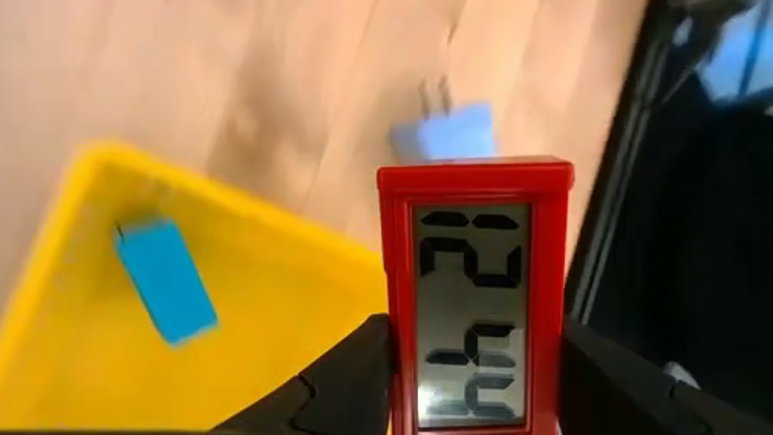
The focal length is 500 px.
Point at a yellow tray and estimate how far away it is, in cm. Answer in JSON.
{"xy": [34, 330], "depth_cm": 18.0}
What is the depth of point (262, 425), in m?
0.060
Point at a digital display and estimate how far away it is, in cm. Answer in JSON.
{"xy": [473, 314], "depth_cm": 9.2}
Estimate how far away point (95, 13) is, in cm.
17.9
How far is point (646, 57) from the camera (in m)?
0.353
